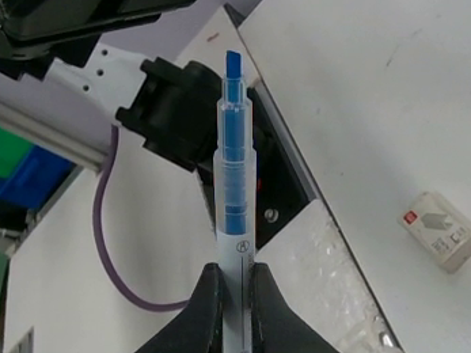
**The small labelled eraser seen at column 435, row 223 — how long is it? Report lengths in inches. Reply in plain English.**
close to 2.1 inches

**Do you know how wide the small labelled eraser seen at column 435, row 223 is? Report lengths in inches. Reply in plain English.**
I'd put it at 1.3 inches.

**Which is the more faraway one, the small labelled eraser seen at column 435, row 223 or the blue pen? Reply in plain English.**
The small labelled eraser is further.

